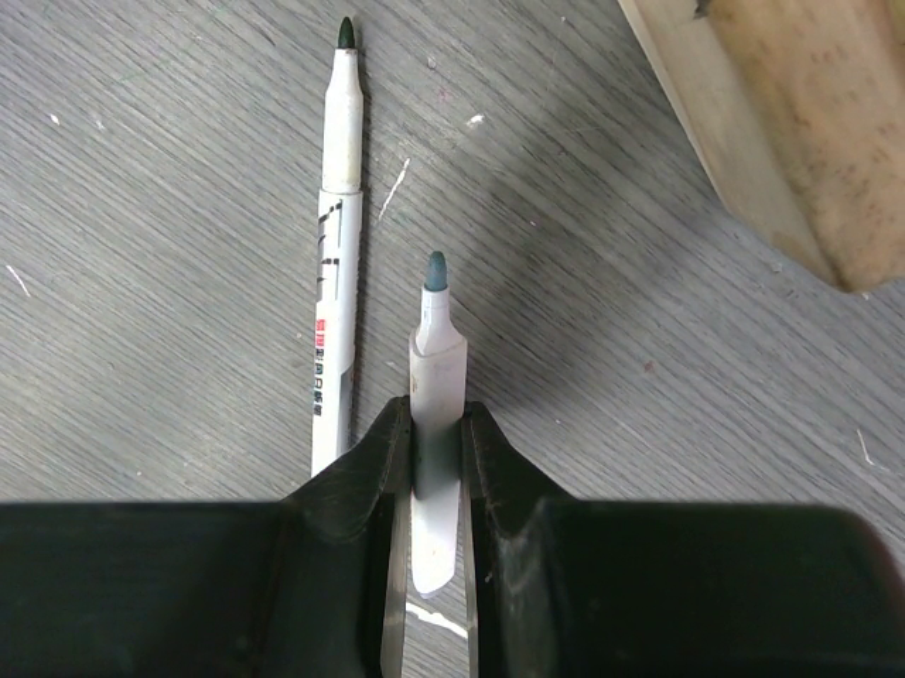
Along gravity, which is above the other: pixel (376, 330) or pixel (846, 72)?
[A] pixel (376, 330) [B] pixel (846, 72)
B

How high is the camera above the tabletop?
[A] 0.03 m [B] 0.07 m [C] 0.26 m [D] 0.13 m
D

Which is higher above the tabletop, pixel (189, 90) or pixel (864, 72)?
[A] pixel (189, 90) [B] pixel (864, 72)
B

